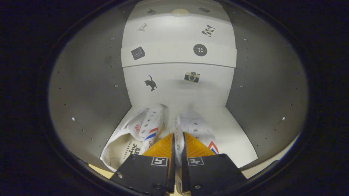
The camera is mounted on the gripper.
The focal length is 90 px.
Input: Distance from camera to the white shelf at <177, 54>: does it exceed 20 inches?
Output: No
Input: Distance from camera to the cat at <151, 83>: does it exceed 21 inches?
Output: No
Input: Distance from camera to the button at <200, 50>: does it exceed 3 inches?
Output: Yes
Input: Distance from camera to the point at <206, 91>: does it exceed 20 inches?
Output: No
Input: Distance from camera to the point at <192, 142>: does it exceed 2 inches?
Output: Yes
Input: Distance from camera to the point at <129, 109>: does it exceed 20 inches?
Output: No
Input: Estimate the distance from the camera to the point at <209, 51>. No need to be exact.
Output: 8 inches
